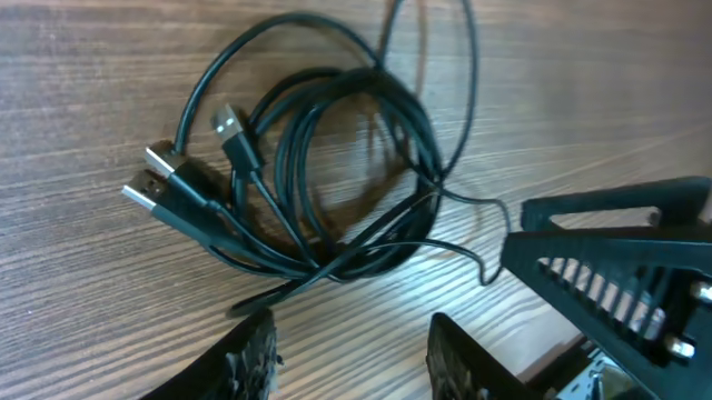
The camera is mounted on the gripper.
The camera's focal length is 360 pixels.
Camera distance of the spot at pixel 408,351? It's about 26 cm away.
what is distance of the spot at pixel 51,100 to the camera Around 12 cm.
what is distance between the spot at pixel 231,41 and the spot at pixel 307,210 About 8 cm apart.
